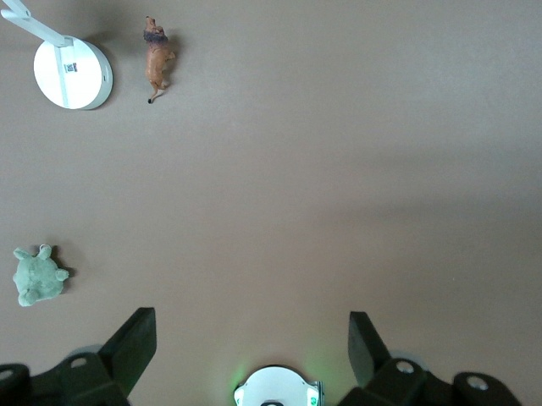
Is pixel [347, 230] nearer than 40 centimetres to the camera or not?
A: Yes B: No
B
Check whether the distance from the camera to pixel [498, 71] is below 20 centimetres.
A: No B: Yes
A
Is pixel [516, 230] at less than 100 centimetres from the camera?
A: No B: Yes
B
